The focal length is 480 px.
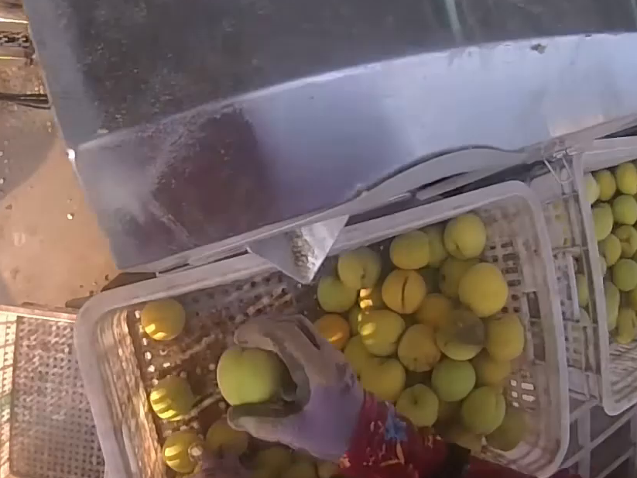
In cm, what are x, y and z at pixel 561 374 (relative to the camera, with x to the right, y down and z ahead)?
(30.7, 14.7, 50.8)

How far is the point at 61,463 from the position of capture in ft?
3.414

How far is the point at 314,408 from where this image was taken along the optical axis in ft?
1.175

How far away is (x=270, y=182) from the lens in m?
0.152

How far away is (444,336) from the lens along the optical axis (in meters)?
0.547

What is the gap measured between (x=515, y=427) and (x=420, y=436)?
29.9cm

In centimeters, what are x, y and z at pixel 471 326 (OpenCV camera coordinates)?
(18.5, 9.5, 53.5)

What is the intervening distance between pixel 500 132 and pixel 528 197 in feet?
1.251

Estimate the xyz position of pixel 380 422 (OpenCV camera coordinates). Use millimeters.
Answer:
(58, 145, 368)

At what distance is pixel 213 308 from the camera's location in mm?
660

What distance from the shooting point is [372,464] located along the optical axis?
35.2 centimetres

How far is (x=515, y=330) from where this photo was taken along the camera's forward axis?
564 mm

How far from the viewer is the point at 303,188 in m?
0.160

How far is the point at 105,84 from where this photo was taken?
118 millimetres

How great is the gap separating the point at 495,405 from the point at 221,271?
382mm

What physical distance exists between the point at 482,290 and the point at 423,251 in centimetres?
9.5
